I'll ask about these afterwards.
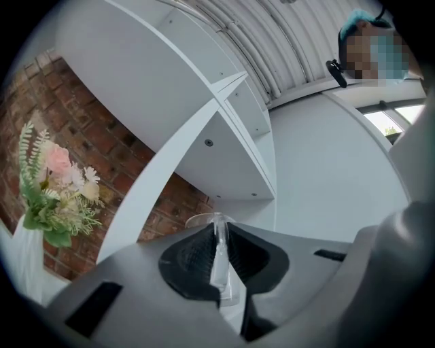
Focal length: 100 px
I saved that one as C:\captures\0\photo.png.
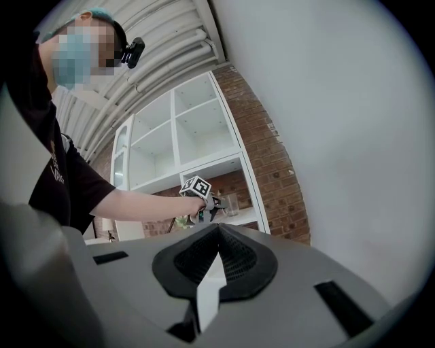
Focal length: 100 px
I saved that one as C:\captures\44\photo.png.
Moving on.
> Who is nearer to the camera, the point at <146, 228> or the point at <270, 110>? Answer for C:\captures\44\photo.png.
The point at <270, 110>.
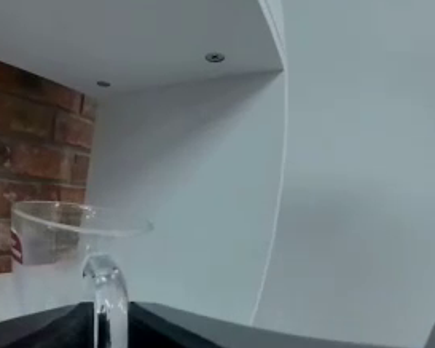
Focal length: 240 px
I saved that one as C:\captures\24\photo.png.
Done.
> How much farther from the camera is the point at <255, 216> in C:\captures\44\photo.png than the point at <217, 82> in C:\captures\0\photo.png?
22.3 centimeters.
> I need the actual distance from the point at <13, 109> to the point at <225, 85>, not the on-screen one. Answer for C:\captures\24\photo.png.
27.3 centimeters.
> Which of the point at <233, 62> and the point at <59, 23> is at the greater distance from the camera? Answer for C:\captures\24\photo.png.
The point at <233, 62>.
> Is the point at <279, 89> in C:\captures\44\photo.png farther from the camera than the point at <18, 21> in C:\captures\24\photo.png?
Yes.
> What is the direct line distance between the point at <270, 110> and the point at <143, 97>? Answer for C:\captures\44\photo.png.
155.4 centimeters.
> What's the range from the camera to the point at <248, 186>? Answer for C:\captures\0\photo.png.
24.6 centimeters.
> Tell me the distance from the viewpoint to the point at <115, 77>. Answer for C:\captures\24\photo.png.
22.8 centimeters.
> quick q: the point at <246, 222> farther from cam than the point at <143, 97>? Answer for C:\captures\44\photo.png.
No.
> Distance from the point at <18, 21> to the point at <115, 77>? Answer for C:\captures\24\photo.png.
11.7 centimeters.
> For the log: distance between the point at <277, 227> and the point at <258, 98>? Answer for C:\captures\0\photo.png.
80.4 centimeters.
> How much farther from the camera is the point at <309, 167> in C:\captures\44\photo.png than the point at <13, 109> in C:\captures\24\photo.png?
19.8 centimeters.
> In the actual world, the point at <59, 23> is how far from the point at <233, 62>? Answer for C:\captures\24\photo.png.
14.0 centimeters.
